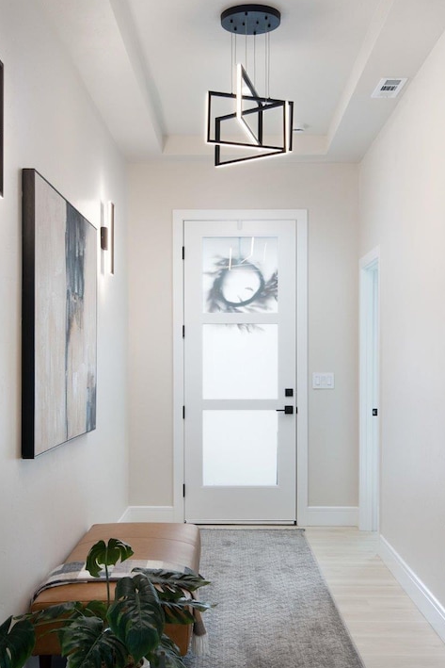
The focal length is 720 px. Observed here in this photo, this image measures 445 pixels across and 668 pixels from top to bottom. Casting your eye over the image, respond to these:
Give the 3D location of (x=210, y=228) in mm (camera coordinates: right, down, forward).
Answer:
(-91, -785, 5426)

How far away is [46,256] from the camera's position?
290 centimetres

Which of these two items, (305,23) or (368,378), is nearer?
(305,23)

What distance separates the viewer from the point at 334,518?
534 centimetres

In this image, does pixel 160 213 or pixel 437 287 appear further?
pixel 160 213

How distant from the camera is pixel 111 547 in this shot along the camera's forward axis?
2452 mm

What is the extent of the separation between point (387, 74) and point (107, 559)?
275 centimetres

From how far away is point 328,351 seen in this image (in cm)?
539

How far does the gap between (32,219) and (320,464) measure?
10.9ft

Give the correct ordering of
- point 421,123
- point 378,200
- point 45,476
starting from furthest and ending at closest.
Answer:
point 378,200
point 421,123
point 45,476

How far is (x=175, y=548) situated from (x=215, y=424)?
6.97ft

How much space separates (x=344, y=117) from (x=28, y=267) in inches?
97.4

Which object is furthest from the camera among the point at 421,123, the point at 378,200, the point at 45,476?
the point at 378,200

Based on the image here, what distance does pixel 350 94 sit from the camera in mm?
4086

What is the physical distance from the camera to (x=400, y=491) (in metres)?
4.01

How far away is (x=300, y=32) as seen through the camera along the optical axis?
3601 mm

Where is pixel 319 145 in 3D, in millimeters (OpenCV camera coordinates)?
(697, -1349, 5237)

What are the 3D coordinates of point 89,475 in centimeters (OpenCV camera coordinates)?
(-73, 77, 391)

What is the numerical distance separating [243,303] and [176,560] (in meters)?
2.63

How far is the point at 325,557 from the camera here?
4.49m

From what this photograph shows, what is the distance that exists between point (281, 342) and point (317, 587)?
2.00 meters

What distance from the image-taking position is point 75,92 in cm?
365

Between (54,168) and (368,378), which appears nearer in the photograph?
(54,168)
